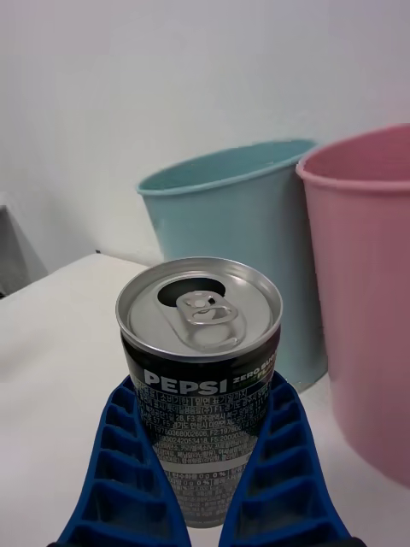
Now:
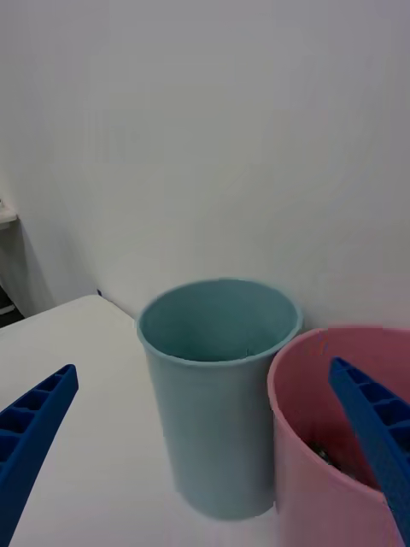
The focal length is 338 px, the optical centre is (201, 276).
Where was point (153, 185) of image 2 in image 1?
[132, 91]
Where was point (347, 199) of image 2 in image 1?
out of view
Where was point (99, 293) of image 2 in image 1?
[98, 252]
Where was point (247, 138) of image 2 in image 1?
out of view
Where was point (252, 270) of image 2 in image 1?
[255, 140]
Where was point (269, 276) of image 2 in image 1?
[275, 137]
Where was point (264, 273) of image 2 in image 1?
[269, 137]
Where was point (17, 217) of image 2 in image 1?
[4, 208]
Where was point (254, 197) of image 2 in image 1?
[244, 44]
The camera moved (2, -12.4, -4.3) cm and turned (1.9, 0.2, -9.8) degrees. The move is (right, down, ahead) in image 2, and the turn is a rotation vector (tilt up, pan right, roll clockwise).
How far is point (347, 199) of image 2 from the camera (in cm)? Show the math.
Match in image 1: out of view, so can't triangulate
Estimated depth ≈ 30.6 cm
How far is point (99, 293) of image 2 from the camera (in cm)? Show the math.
Match in image 1: (98, 252)
Lens distortion: small
Corrected for the turn = (98, 252) rotated by (-1.9, -0.2, 9.8) degrees = (102, 246)
Parallax in y = 246 - 293 = -47 px
Pixels from centre = 246 - 276 = -30 px
Depth = (focal length · move down - pixels from centre · move ahead) / parallax = (338 · (-12.4) - (-30) · (-4.3)) / (-47) = (-4191.2 - 129) / (-47) = -4320.2 / (-47) = 91.9 cm
